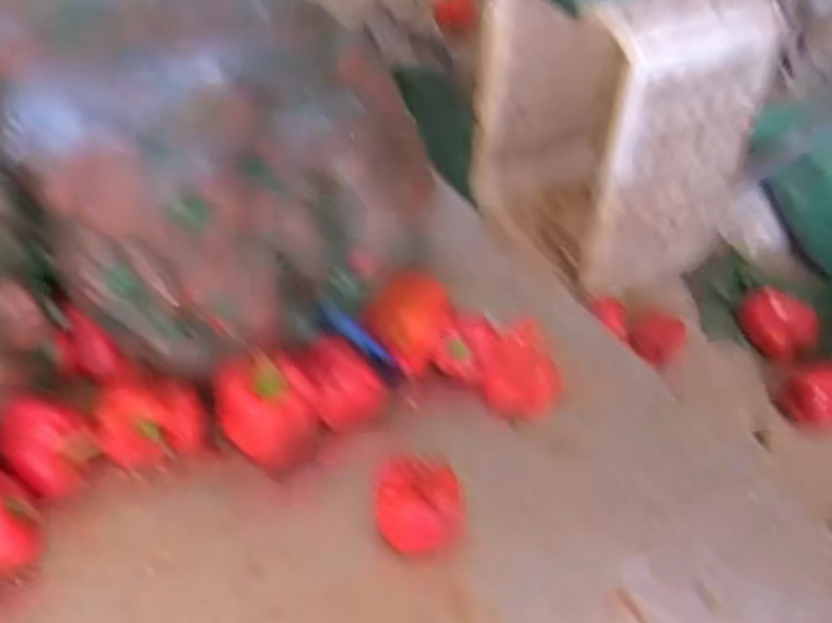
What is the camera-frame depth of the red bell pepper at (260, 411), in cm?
89.6
